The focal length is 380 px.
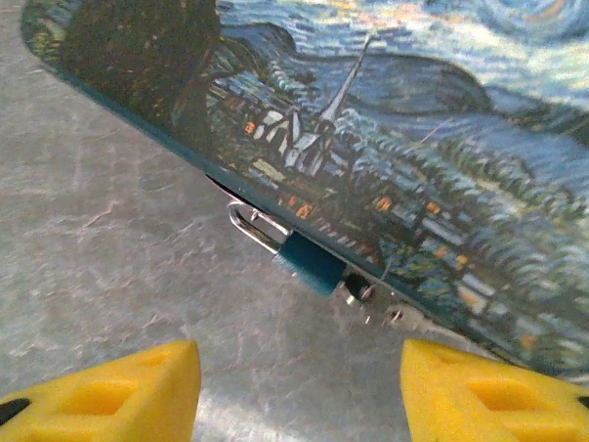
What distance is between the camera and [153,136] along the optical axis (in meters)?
0.098

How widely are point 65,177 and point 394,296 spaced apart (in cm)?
17.1

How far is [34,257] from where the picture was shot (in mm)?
195

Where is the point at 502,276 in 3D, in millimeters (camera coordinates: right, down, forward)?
(41, 11, 74)

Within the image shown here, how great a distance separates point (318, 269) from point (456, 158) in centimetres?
7.0

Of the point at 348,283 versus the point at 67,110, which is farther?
the point at 67,110

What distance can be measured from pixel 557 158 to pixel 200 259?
0.139m

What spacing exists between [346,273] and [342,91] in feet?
0.277

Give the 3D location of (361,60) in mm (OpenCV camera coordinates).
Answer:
(15, -36, 85)

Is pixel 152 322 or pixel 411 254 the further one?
pixel 152 322

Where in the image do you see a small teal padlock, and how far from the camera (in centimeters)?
(310, 261), 13.7 centimeters

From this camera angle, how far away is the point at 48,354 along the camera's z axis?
188 mm

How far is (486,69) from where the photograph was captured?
78mm

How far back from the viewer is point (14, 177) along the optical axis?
204mm

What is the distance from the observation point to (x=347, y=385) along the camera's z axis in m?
0.152

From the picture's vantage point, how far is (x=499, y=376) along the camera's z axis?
0.236 feet

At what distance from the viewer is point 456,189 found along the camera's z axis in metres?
0.078

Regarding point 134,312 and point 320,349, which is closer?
point 320,349
